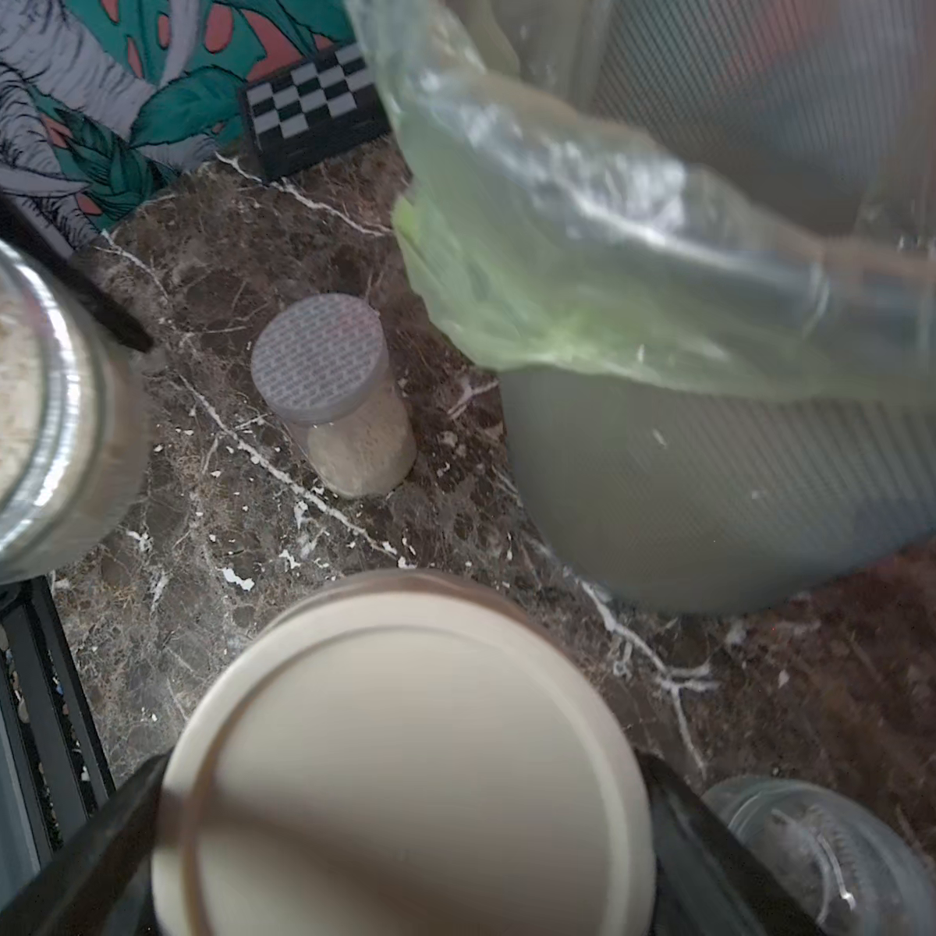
Operator: What's the distance from my viewpoint to the dotted-lid jar near (x=328, y=379), in cm?
Robot: 30.6
Operator: What's the distance from my viewpoint to the beige lid near (x=398, y=761), in cm?
Robot: 8.2
Operator: Aligning with the dotted-lid jar near (x=328, y=379). Lateral correction? Vertical correction, in cm? Use signs: + is right and down.
Robot: (-4.1, -0.1)
Operator: Looking at this wrist-camera photo, should the end effector go up or down to be pointed right at the beige lid near (x=398, y=761)?
Robot: up
